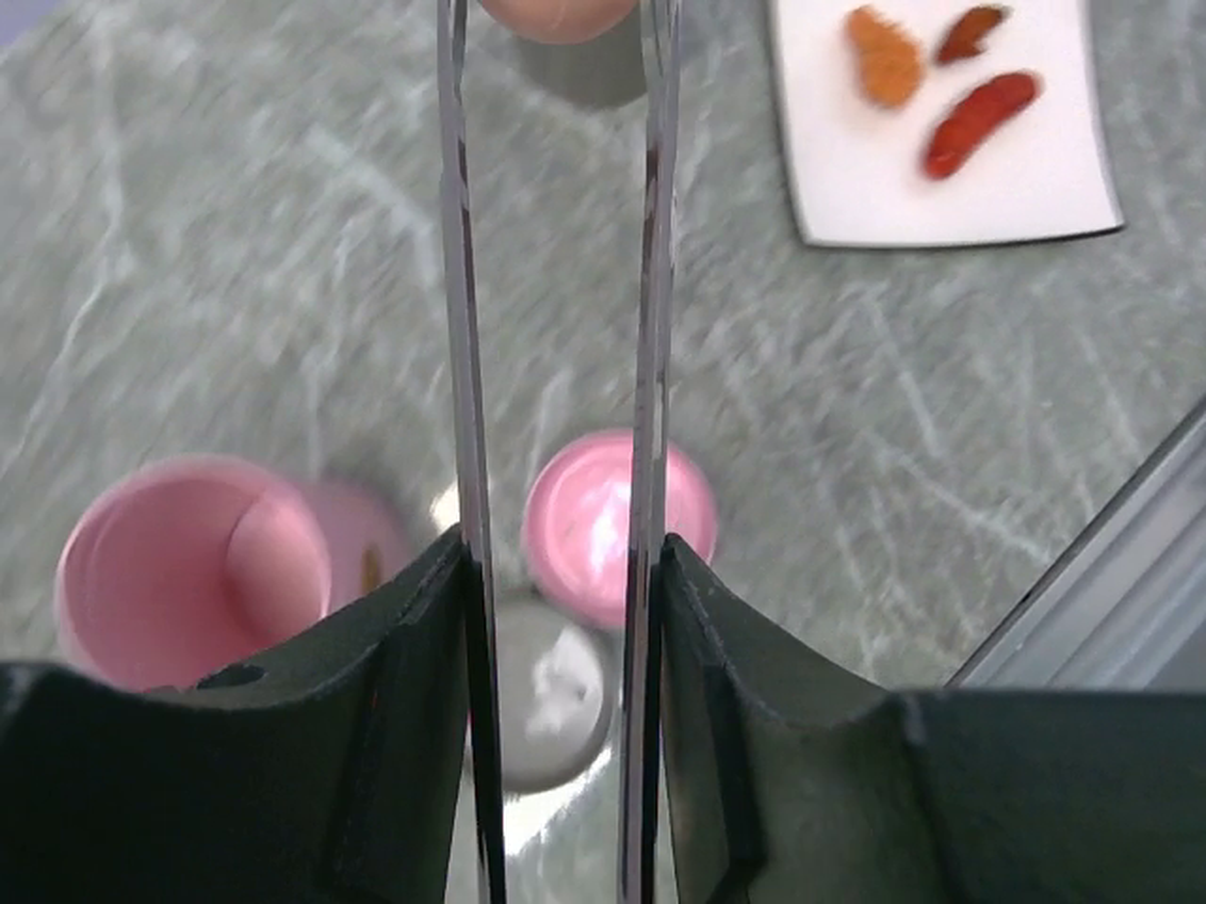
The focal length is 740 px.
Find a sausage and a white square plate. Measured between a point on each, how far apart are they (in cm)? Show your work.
Sausage: at (1010, 93), depth ≈ 46.4 cm
White square plate: at (1037, 179), depth ≈ 47.7 cm
Gap in the image plane ≈ 5.6 cm
Depth gap = 47.7 - 46.4 = 1.3 cm
Total distance = sqrt(gap in the image plane^2 + depth gap^2) = sqrt(5.6^2 + 1.3^2) = 5.7 cm
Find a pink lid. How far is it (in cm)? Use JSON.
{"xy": [575, 518], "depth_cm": 45.1}
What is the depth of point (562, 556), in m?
0.45
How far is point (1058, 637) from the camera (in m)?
0.47
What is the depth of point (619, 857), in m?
0.43
